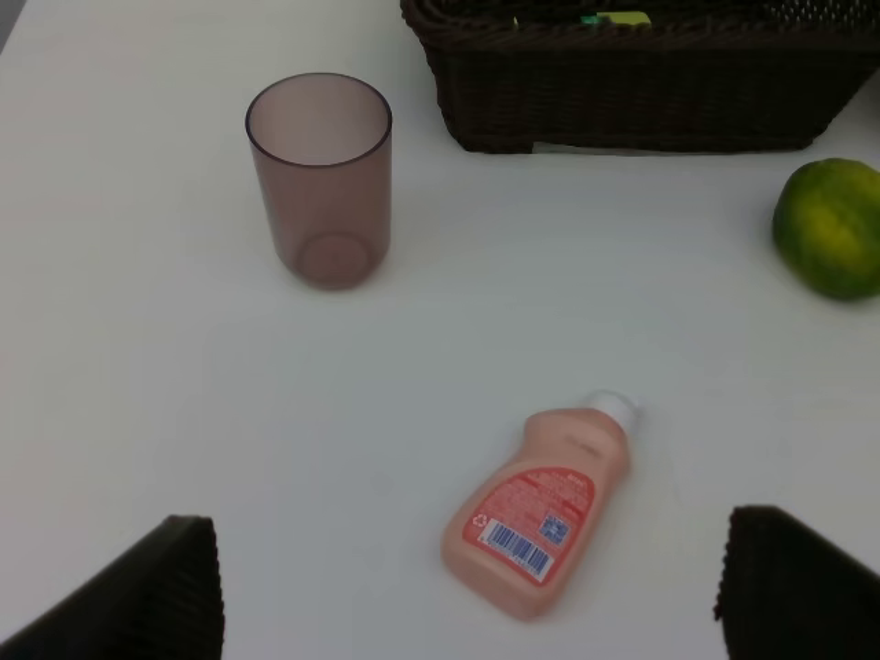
The up/down offset of the dark brown basket at x=722, y=76 from the tool axis, in the end effector's frame, is 0.024 m up.
The off-center distance of the mauve cup at x=319, y=127 from the gripper centerline is 0.068 m left.
Measured along the approach axis, the fingertips are short of the green-yellow fruit at x=827, y=219 by 0.335 m.
